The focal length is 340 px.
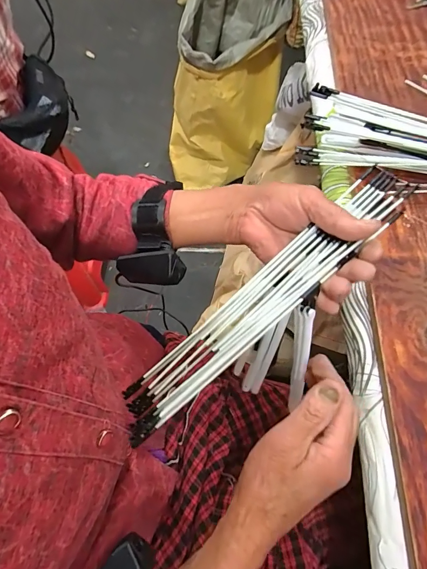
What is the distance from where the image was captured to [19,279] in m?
0.19

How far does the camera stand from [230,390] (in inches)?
19.71

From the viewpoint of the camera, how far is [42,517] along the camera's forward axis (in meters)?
0.17

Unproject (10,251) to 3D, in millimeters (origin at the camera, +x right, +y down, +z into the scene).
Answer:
(-112, -17, 195)

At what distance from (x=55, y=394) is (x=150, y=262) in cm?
17.7

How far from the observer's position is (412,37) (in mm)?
607

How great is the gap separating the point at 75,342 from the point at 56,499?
93 millimetres

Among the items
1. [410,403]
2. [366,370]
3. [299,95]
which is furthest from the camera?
[299,95]

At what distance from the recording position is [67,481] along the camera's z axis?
0.622 feet

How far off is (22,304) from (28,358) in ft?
0.10

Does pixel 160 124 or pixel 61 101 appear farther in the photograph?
pixel 160 124

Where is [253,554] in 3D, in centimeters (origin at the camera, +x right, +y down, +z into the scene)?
(2.7, 18.0, 21.4)

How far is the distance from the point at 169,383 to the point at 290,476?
131mm

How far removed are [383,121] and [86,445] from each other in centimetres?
44.8

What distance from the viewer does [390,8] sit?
65.1 cm

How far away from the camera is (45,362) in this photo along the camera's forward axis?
0.20 m

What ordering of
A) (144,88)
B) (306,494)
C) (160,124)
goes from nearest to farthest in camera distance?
(306,494) → (160,124) → (144,88)

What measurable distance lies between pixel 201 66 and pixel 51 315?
1.05 m

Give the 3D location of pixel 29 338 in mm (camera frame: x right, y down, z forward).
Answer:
(-100, 30, 188)

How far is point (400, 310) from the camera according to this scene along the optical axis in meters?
0.34

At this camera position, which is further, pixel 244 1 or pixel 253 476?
pixel 244 1

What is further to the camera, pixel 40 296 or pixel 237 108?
pixel 237 108

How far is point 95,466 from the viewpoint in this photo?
220 mm
